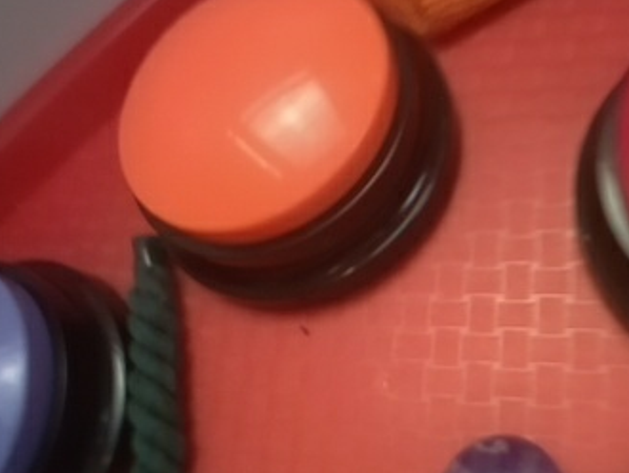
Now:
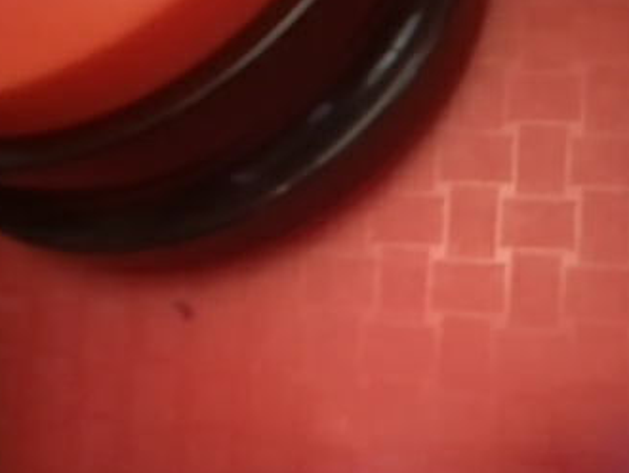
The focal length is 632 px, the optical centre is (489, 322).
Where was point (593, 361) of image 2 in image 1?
[510, 349]
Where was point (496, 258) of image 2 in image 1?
[462, 299]
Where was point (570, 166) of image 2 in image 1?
[500, 252]
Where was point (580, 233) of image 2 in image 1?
[505, 286]
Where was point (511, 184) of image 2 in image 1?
[470, 262]
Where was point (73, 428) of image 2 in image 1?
[243, 393]
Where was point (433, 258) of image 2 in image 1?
[431, 300]
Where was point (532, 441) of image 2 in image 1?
[479, 390]
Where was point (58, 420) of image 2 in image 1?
[235, 390]
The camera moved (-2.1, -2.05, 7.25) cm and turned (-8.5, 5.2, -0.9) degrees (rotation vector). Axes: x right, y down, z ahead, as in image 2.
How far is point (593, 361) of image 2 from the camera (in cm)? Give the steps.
In image 1: (510, 349)
Lens distortion: small
Without the rotation = (510, 349) rotated by (8.5, -5.2, 0.9) degrees = (453, 255)
Parallax in x = 453 − 593 = -140 px
Pixels from centre = 453 − 489 = -36 px
Depth = (focal length × move right − pixels from centre × move ahead) ÷ parallax = (632 × (-2.1) − (-36) × 7.25) ÷ (-140) = (-1327.2 − (-261)) ÷ (-140) = -1066.2 ÷ (-140) = 7.6 cm
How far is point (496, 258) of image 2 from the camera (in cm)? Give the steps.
In image 1: (462, 299)
Lens distortion: small
Without the rotation = (462, 299) rotated by (8.5, -5.2, 0.9) degrees = (404, 202)
Parallax in x = 404 − 496 = -92 px
Pixels from centre = 404 − 489 = -85 px
Depth = (focal length × move right − pixels from centre × move ahead) ÷ parallax = (632 × (-2.1) − (-85) × 7.25) ÷ (-92) = (-1327.2 − (-616.25)) ÷ (-92) = -710.95 ÷ (-92) = 7.7 cm
